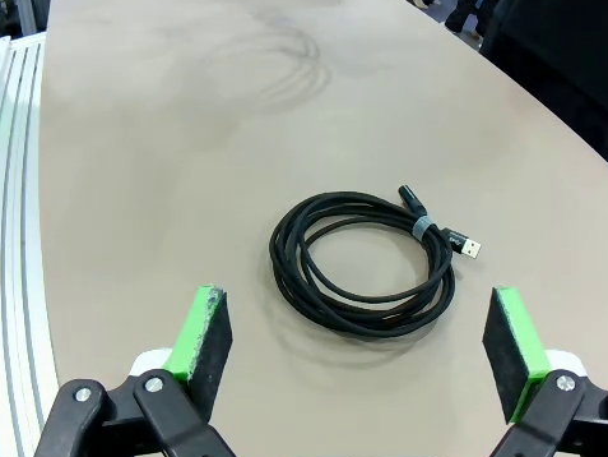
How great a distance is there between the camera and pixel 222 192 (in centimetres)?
38.6

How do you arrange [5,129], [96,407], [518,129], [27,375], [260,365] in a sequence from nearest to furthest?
[96,407]
[260,365]
[27,375]
[518,129]
[5,129]

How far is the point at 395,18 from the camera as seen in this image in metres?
0.666

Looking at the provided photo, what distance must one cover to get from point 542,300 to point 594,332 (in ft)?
0.179

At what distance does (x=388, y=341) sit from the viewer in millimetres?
306

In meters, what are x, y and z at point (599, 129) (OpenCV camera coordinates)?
(0.468, -0.157, 0.611)

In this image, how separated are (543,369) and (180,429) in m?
0.082

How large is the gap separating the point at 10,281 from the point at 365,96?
47.1cm

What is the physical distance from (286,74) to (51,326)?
37.6 cm

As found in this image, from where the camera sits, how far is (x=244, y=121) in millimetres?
452

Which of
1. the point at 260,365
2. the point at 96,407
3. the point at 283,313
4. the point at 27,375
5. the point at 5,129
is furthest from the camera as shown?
the point at 5,129

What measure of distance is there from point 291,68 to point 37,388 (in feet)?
1.503

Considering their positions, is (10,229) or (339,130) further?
(10,229)

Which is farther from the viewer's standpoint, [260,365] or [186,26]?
[186,26]

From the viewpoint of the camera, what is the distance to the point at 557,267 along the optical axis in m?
0.359

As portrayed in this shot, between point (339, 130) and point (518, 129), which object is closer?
point (339, 130)

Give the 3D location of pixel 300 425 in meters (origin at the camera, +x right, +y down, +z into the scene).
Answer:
(-0.004, 0.120, 0.262)

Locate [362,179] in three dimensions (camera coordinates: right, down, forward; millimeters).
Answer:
(53, -44, 410)

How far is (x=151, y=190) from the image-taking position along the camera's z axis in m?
0.380

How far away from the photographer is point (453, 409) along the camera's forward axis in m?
0.273

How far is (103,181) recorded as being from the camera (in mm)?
384

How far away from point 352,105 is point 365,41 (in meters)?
0.171

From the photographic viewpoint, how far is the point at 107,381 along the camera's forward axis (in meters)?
0.268
